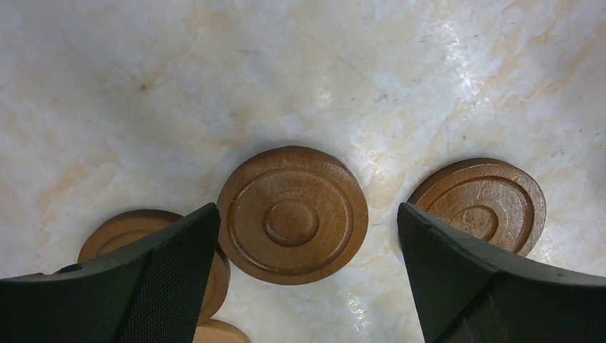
- fingertip plane to the brown coaster at [291, 203]: 0.041 m
- lateral correction for the brown coaster at [291, 203]: left
